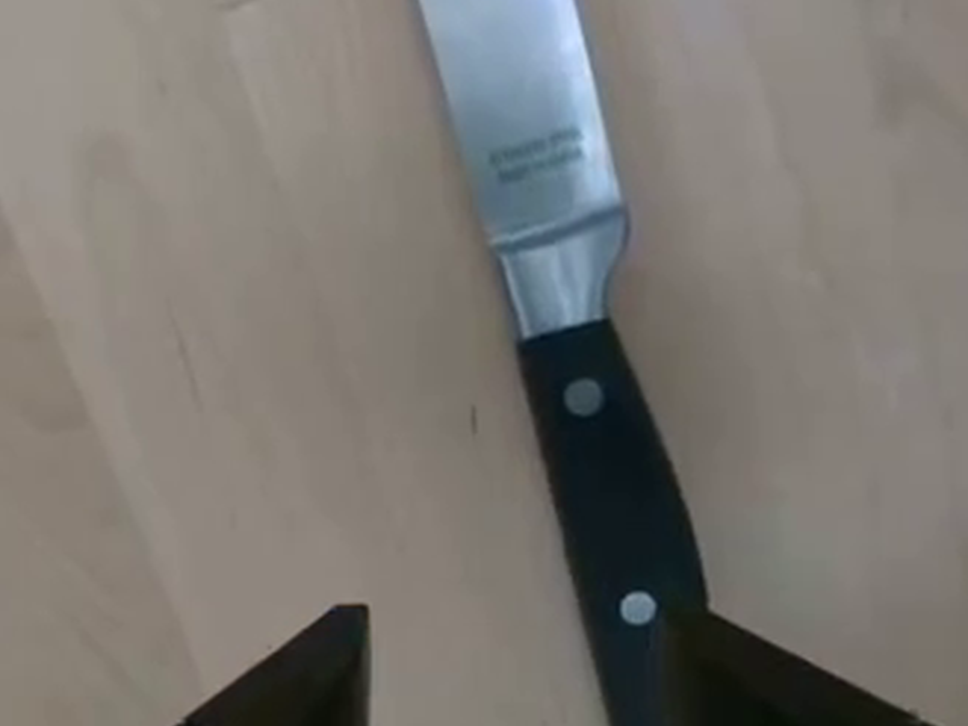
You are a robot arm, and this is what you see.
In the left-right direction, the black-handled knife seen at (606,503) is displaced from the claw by 2.0 cm to the right.
